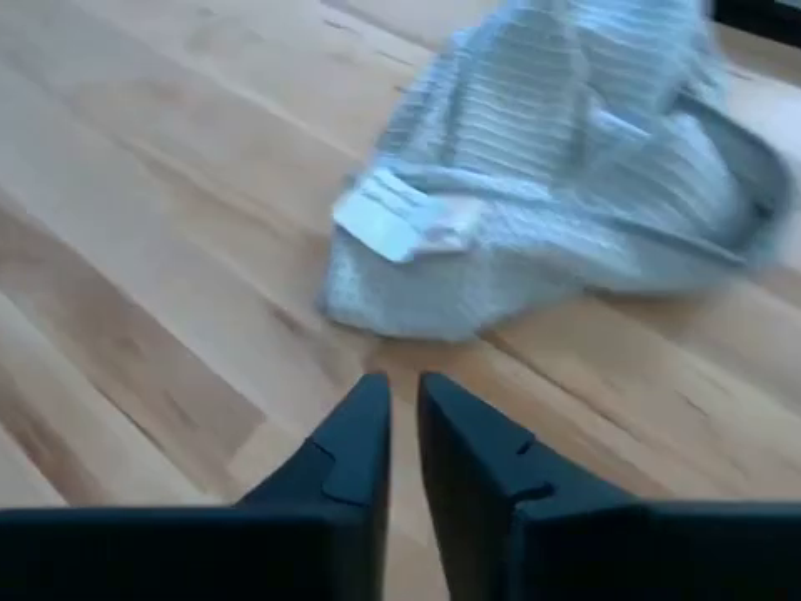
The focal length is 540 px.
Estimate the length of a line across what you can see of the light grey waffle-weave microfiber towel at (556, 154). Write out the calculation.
True size ≈ 17.7 cm
Endpoints: (339, 200), (729, 119)
Size in the image = sqrt((729 - 339)^2 + (200 - 119)^2) = 398 px
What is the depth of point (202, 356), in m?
0.27
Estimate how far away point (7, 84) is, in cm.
37.5
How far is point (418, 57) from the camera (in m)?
0.33
